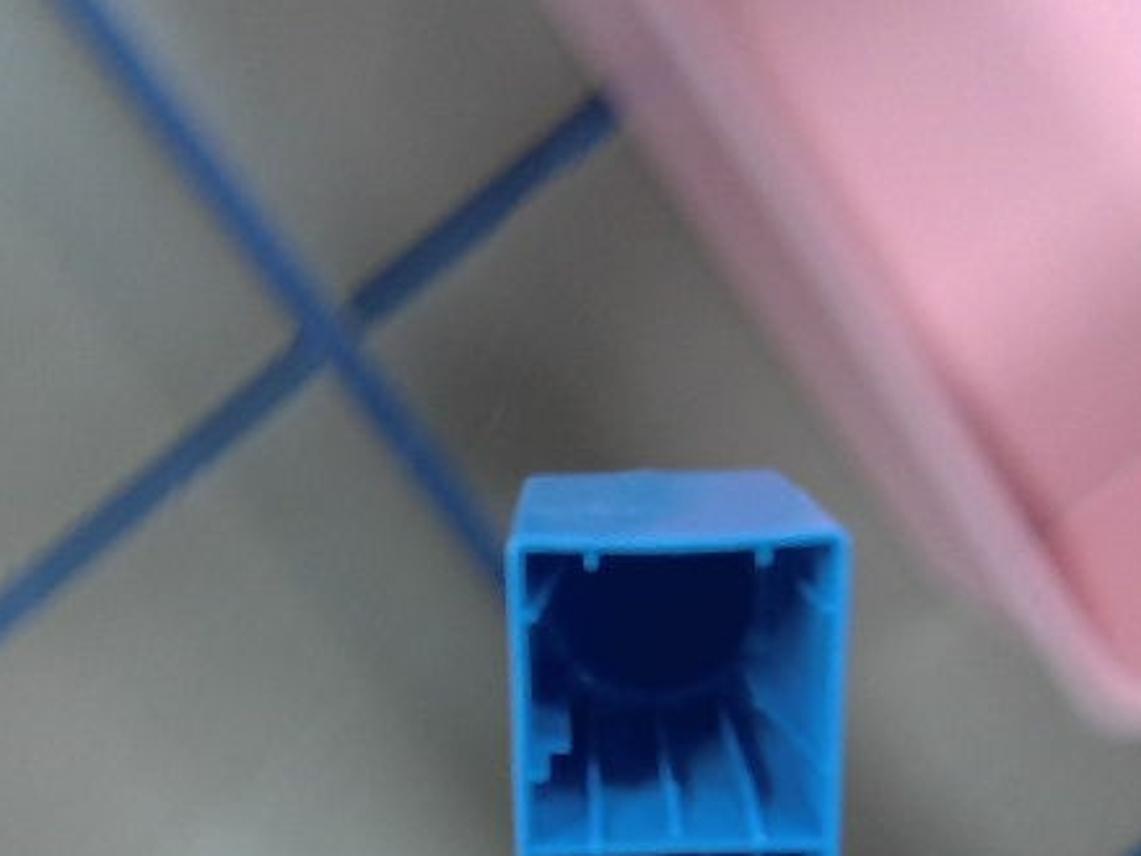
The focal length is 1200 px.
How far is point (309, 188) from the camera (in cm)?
29.7
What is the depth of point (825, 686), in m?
0.118
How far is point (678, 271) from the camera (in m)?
0.302
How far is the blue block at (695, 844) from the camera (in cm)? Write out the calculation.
Actual span ≈ 3.3 cm
Edges: (517, 844), (841, 844)
Span in pixels = 841 - 517 = 324 px
Distance from the camera = focal length * actual span / span in pixels = 1200 * 3.3 / 324 = 12.2 cm
